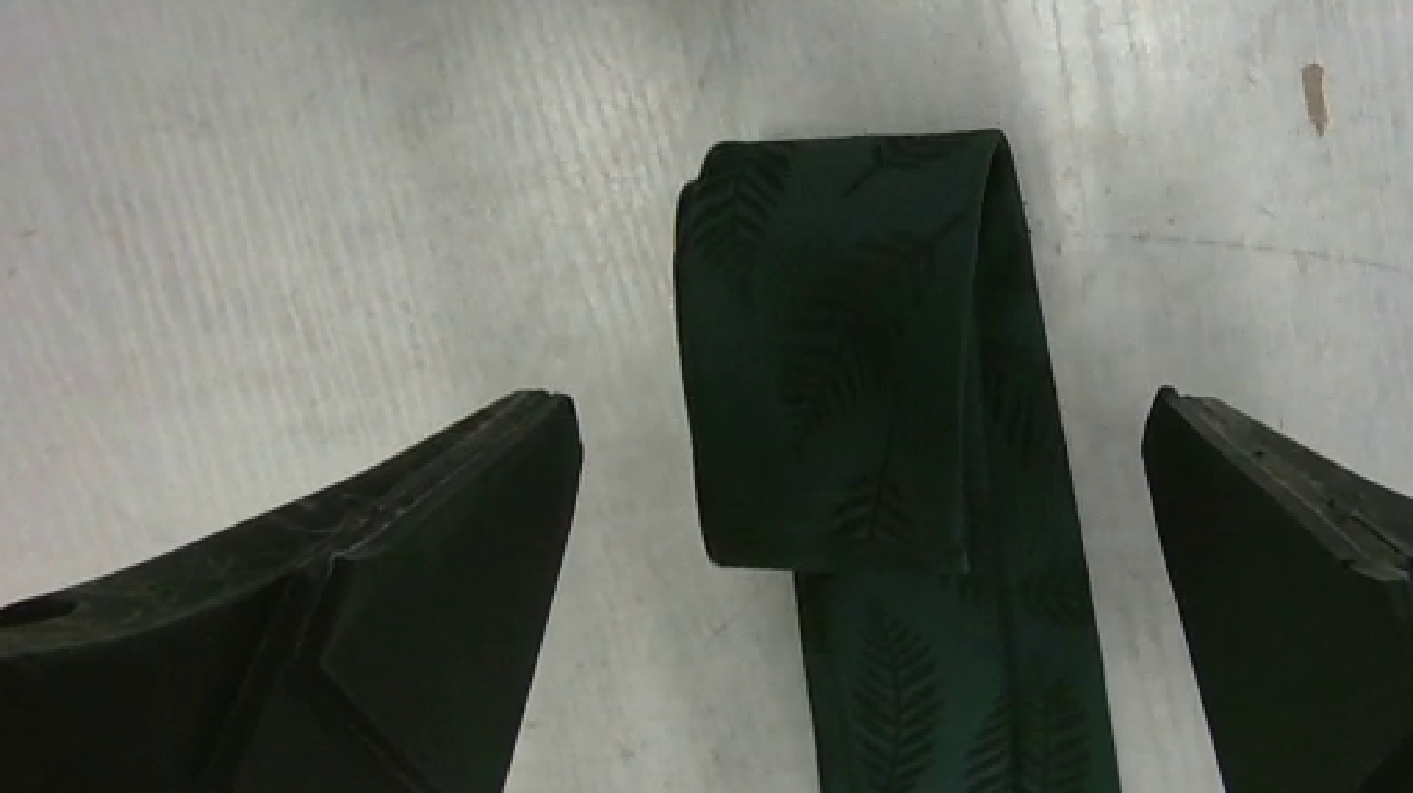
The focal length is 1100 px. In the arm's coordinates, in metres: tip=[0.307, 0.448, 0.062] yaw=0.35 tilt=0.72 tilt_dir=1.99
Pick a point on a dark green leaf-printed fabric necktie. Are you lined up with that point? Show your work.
Dark green leaf-printed fabric necktie: at (876, 428)
Where the gripper would land if it went straight down: (848, 364)
Error right in the image ≈ 0.005 m
Error up in the image ≈ -0.010 m
Image right, in the arm's axes = (cos(yaw), sin(yaw)) = (cos(0.35), sin(0.35)) = (0.939, 0.343)
Image up, in the arm's axes = (-sin(yaw), cos(yaw)) = (-0.343, 0.939)
Move = error right × image right + error up × image up = 0.005 × (0.939, 0.343) + (-0.010) × (-0.343, 0.939) = (0.008, -0.008) m
Target = tip + move = (0.307, 0.448) + (0.008, -0.008) = (0.315, 0.440) m
Length of the move = √(0.008² + (-0.008)²) = 0.011 m
Lined up (within 0.02 m)? 0.011 < 0.02, so yes
